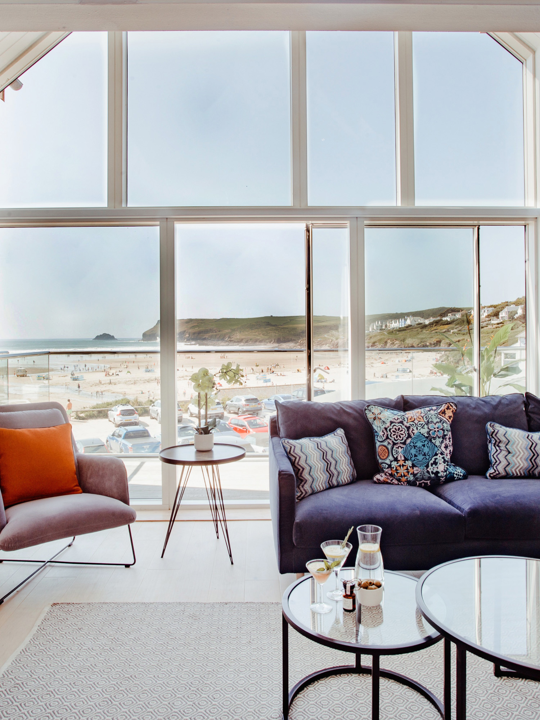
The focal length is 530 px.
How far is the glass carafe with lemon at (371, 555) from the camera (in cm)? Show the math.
Endpoints: (369, 524), (369, 578)
Physical span ≈ 18.5 cm
Span in pixels = 578 - 524 = 54 px
Depth = focal length * physical span / span in pixels = 530 * 18.5 / 54 = 181.6 cm
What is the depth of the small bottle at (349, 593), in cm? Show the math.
Endpoints: (349, 578), (349, 612)
Physical span ≈ 11.3 cm
Span in pixels = 612 - 578 = 34 px
Depth = focal length * physical span / span in pixels = 530 * 11.3 / 34 = 176.1 cm
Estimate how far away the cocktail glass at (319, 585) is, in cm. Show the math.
Endpoints: (318, 559), (323, 613)
Physical span ≈ 18.8 cm
Span in pixels = sqrt((323 - 318)^2 + (613 - 559)^2) = 54 px
Depth = focal length * physical span / span in pixels = 530 * 18.8 / 54 = 184.5 cm
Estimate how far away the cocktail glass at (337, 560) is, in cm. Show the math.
Endpoints: (333, 539), (340, 599)
Physical span ≈ 20.8 cm
Span in pixels = sqrt((340 - 333)^2 + (599 - 539)^2) = 60 px
Depth = focal length * physical span / span in pixels = 530 * 20.8 / 60 = 183.7 cm
